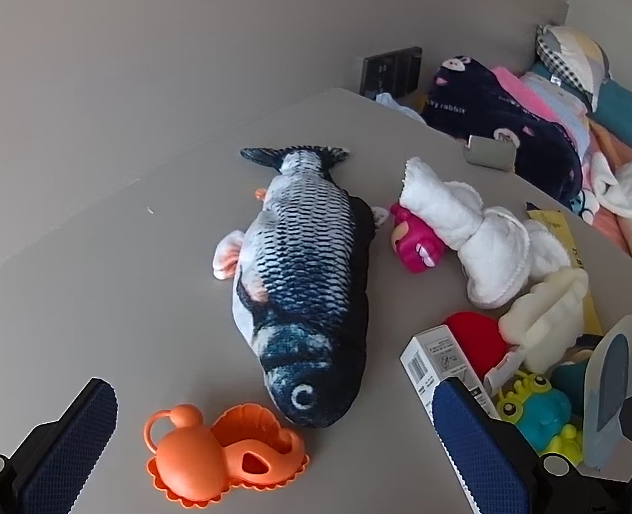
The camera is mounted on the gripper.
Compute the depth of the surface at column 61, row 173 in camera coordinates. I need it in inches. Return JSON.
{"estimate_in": 10.4}
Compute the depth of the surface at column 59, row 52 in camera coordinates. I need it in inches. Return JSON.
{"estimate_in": 8.2}
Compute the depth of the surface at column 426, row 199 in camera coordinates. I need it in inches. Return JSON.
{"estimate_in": 9.1}
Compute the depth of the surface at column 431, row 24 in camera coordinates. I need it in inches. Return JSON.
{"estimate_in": 23.2}
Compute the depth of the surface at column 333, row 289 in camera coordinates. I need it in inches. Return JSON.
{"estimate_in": 8.2}
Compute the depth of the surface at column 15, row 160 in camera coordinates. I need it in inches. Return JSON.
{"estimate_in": 8.8}
